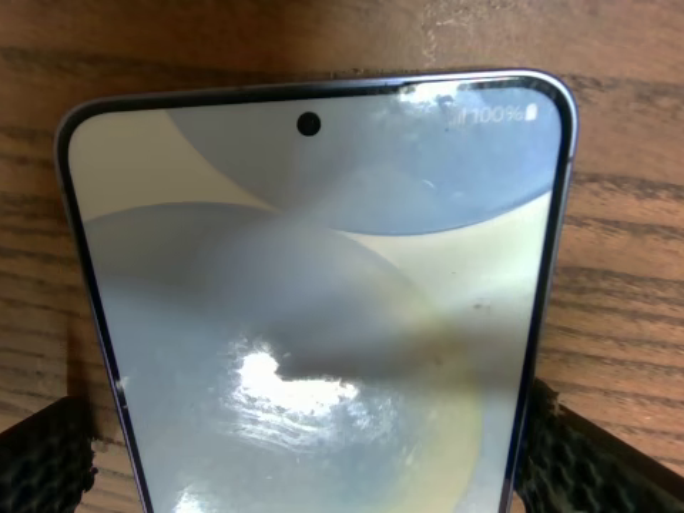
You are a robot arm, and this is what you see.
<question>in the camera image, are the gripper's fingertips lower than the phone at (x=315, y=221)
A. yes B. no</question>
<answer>A</answer>
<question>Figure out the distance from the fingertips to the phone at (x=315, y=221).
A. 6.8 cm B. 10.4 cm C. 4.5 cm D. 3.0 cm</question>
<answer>C</answer>
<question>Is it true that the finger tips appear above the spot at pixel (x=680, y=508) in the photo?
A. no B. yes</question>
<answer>B</answer>
